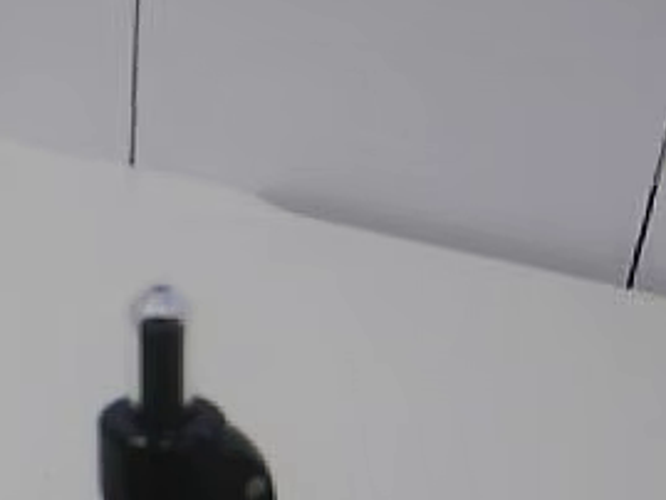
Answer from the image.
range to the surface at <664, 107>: 841 millimeters
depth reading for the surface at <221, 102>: 944 millimeters
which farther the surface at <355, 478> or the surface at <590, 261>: the surface at <590, 261>
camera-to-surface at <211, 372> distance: 713 millimeters
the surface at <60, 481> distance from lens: 595 millimeters
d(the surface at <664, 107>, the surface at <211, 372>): 353 millimeters
